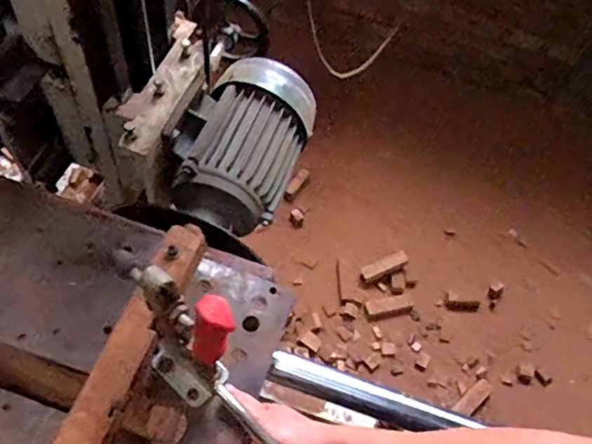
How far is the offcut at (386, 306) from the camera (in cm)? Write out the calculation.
Edge pixels: (365, 309), (412, 301)
True size ≈ 13.4 cm
Size in pixels = √((412 − 365)² + (309 − 301)²) = 48 px
Focal length ≈ 540 px
Depth = focal length × true size / size in pixels = 540 × 13.4 / 48 = 150.8 cm
